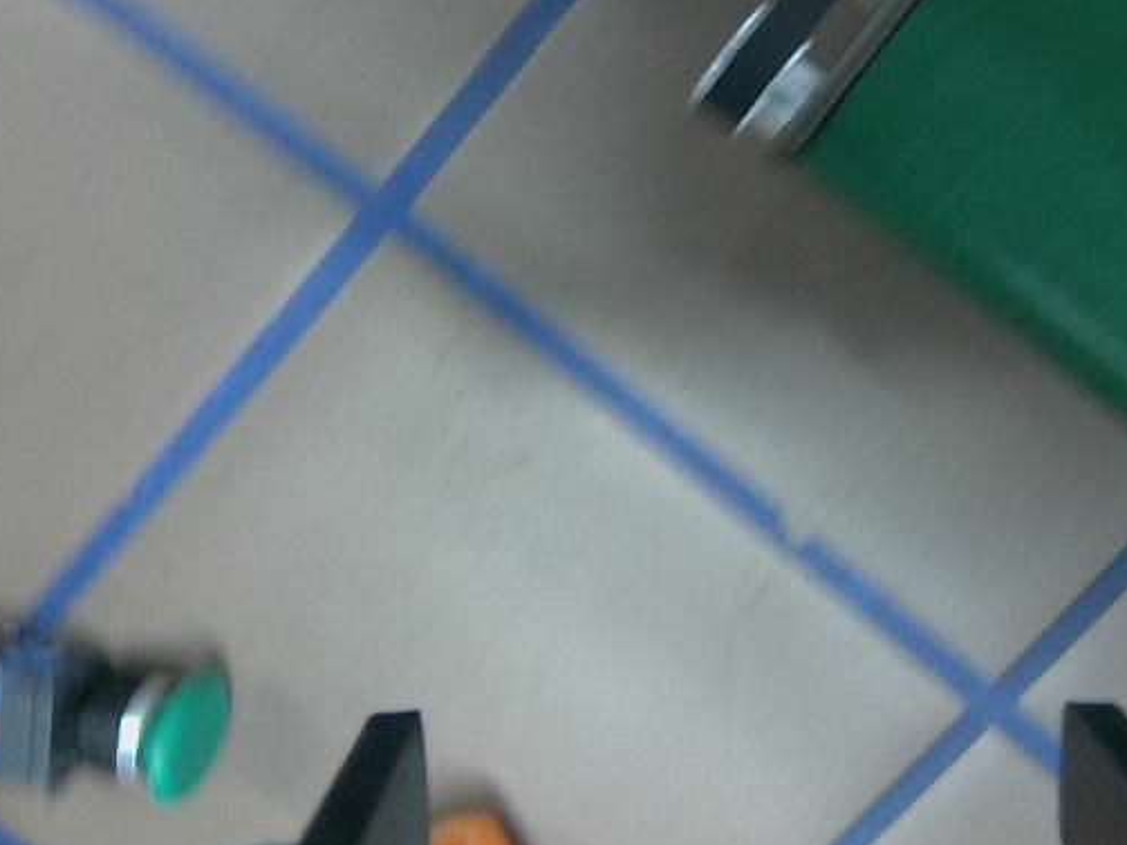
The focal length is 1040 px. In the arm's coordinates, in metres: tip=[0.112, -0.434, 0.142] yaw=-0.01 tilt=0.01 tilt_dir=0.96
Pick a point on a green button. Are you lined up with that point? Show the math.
Green button: pixel (187, 729)
Going straight down, the gripper lands at: (695, 497)
Error right in the picture ≈ -0.146 m
Error up in the picture ≈ -0.059 m
Picture right, in the arm's axes = (cos(yaw), sin(yaw)) = (cos(-0.01), sin(-0.01)) = (1.000, -0.010)
Picture up, in the arm's axes = (-sin(yaw), cos(yaw)) = (0.010, 1.000)
Move = error right · picture right + error up · picture up = -0.146 · (1.000, -0.010) + (-0.059) · (0.010, 1.000) = (-0.147, -0.058) m
New position = tip + move = (0.112, -0.434) + (-0.147, -0.058) = (-0.035, -0.492) m
Length of the move = √((-0.147)² + (-0.058)²) = 0.158 m
Lined up (within 0.02 m)? 0.158 ≥ 0.02, so no
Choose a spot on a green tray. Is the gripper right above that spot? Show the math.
Green tray: pixel (1107, 124)
Going straight down, the gripper lands at: (695, 497)
Error right in the picture ≈ 0.088 m
Error up in the picture ≈ 0.099 m
Picture right, in the arm's axes = (cos(yaw), sin(yaw)) = (cos(-0.01), sin(-0.01)) = (1.000, -0.010)
Picture up, in the arm's axes = (-sin(yaw), cos(yaw)) = (0.010, 1.000)
Move = error right · picture right + error up · picture up = 0.088 · (1.000, -0.010) + 0.099 · (0.010, 1.000) = (0.089, 0.098) m
New position = tip + move = (0.112, -0.434) + (0.089, 0.098) = (0.201, -0.336) m
Length of the move = √(0.089² + 0.098²) = 0.132 m
Lined up (within 0.02 m)? 0.132 ≥ 0.02, so no
